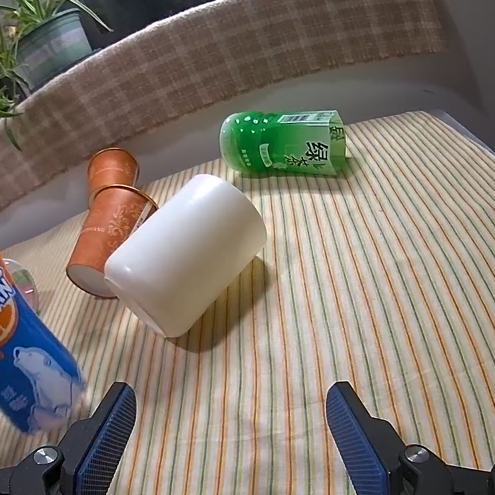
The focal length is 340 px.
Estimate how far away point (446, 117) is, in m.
0.305
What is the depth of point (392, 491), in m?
0.063
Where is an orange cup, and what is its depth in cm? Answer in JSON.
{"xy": [119, 208], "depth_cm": 27.6}
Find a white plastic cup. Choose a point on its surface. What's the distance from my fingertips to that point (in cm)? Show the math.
Where the fingertips would meet: pixel (234, 392), depth ≈ 12.9 cm
White plastic cup: pixel (175, 266), depth ≈ 19.4 cm
Forward = object depth − fingertip depth = 19.4 − 12.9 = 6.5 cm
Right of the fingertips ≈ -3.4 cm
Down from the fingertips ≈ -5.5 cm
Total distance = √(forward² + right² + down²) = √(6.5² + (-3.4)² + (-5.5)²) = 9.2 cm
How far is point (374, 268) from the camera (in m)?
0.213
